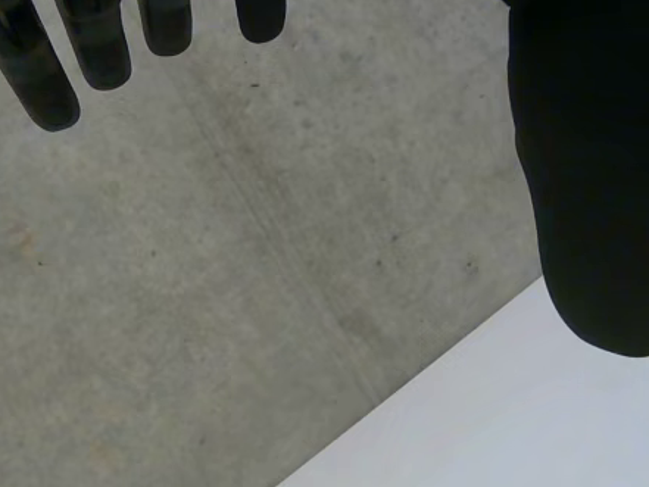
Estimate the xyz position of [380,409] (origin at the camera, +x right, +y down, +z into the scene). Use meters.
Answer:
(0.070, 0.211, 0.734)

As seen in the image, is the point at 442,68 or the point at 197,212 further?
the point at 442,68

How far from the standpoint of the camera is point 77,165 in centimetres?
62.6

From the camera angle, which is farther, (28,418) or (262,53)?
(262,53)

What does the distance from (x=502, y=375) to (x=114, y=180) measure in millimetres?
488

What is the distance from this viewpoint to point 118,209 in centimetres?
64.1

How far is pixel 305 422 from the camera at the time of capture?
715mm

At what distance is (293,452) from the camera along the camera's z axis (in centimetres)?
70.8

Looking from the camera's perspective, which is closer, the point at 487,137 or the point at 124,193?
the point at 124,193

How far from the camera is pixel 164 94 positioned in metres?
0.664

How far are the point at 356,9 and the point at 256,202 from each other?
0.287 meters

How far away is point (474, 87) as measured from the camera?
0.820 meters

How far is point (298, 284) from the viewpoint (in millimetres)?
717

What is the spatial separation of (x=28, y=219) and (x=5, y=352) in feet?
0.478

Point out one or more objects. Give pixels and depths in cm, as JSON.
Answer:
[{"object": "grey concrete floor", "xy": [103, 340], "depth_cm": 63.1}]

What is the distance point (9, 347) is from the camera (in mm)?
595

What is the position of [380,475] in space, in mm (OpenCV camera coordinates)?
(58, 242, 601)

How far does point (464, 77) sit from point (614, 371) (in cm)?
44.1
